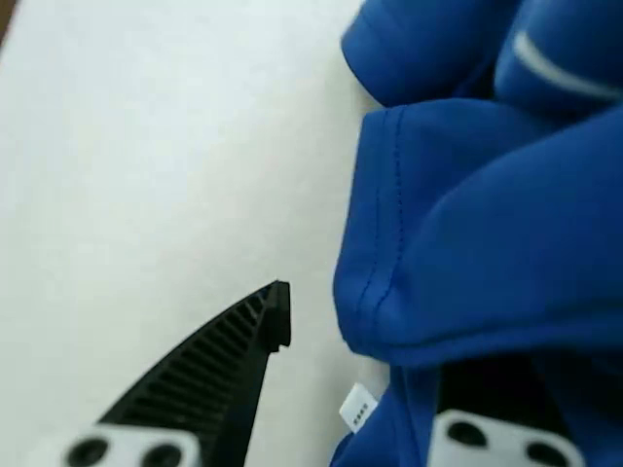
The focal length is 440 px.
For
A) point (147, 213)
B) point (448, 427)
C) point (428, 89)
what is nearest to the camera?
point (448, 427)

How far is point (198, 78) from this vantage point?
19.8cm

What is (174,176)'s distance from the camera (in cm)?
20.6

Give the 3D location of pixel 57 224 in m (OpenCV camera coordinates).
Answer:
(-0.138, -0.006, 0.241)

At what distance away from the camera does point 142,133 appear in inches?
8.38

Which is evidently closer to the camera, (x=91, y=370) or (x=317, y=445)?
(x=317, y=445)

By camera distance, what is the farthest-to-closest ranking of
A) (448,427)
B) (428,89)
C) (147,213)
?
(147,213) > (428,89) > (448,427)

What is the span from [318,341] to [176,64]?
14.0 cm

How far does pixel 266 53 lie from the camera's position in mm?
183

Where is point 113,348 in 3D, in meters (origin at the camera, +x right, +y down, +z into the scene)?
(-0.102, 0.058, 0.228)

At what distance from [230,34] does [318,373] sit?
14.8 centimetres

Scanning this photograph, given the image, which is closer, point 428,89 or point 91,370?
point 428,89

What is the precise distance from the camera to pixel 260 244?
0.619ft

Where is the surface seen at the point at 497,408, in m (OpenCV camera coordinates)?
(0.035, 0.032, 0.083)

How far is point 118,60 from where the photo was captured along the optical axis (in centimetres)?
21.6

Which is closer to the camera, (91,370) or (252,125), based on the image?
(252,125)

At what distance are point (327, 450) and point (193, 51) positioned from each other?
18.1cm

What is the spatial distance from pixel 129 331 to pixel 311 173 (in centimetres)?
12.6

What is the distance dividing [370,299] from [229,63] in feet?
0.424

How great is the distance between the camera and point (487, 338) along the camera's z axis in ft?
0.301

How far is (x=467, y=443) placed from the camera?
7.5 cm

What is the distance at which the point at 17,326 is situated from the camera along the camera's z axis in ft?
0.847
